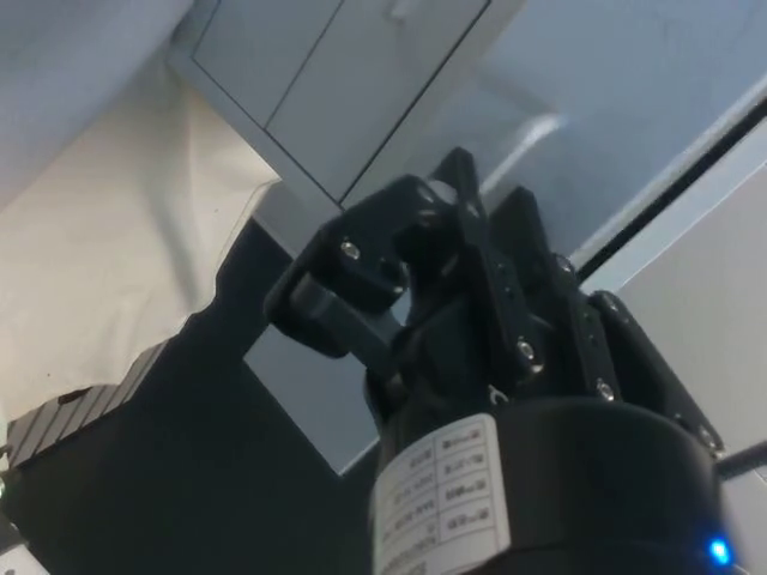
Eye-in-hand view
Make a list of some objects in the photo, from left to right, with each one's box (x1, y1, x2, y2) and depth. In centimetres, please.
1. white cloth: [0, 61, 277, 420], 70.5 cm
2. white cloth: [0, 0, 192, 210], 44.9 cm
3. gray metal cabinet: [194, 0, 342, 126], 50.1 cm
4. gray metal cabinet: [267, 0, 488, 199], 46.1 cm

